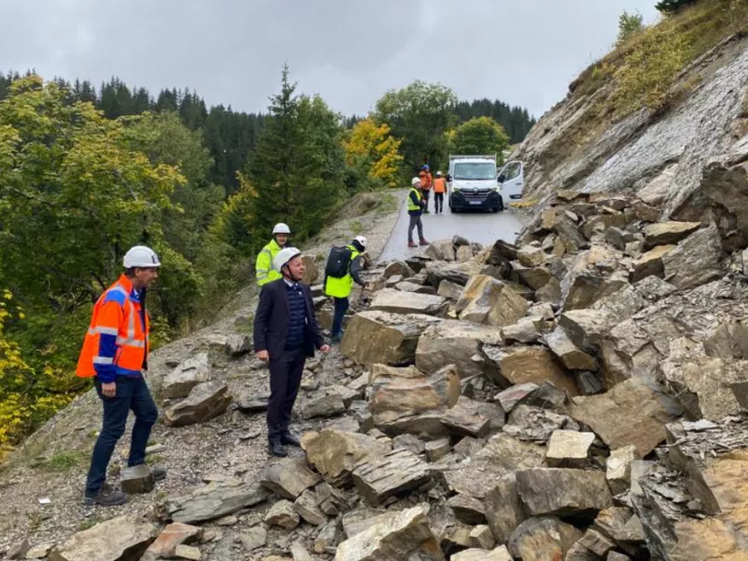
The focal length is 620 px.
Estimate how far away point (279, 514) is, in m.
4.969
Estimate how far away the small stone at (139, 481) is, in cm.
571.5
